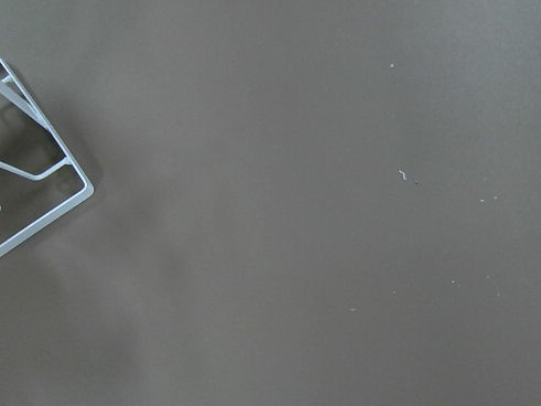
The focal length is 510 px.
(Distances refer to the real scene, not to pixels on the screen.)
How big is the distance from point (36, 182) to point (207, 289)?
148 millimetres

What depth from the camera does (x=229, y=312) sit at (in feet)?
1.184

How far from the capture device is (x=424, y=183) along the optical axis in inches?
14.85

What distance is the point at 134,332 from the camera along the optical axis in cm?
36.0

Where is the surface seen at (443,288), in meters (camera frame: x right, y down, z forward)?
(0.124, 0.061, 0.361)

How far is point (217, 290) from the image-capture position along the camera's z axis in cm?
36.4

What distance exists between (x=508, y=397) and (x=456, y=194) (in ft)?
0.481

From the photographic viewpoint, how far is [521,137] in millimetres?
383

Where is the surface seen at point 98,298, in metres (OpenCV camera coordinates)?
(-0.121, 0.067, 0.365)

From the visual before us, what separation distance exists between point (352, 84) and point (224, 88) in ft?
0.321

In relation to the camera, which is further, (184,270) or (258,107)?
(258,107)

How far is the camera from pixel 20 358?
35.8 cm

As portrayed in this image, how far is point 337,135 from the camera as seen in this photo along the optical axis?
1.268 feet

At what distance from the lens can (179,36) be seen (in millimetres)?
406

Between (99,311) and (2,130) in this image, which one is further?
(2,130)

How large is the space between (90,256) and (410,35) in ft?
0.964

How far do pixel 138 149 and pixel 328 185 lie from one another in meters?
0.144

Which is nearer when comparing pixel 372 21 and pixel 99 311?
pixel 99 311

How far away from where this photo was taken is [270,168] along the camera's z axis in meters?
0.382

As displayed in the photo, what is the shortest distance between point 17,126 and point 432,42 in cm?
32.3

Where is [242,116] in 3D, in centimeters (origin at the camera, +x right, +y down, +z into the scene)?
(-2.1, -6.5, 39.1)
